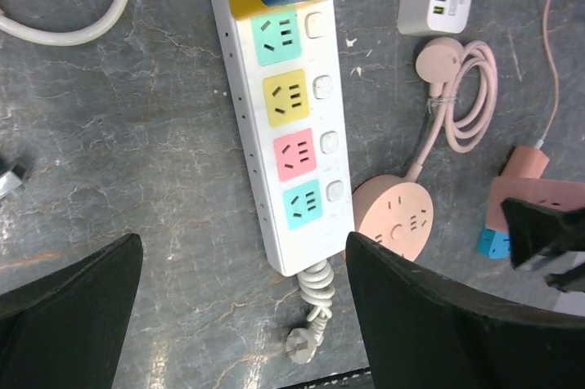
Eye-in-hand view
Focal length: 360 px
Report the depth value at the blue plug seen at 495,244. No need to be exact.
around 18 inches
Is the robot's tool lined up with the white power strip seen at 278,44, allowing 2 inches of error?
yes
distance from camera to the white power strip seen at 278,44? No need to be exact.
around 9 inches
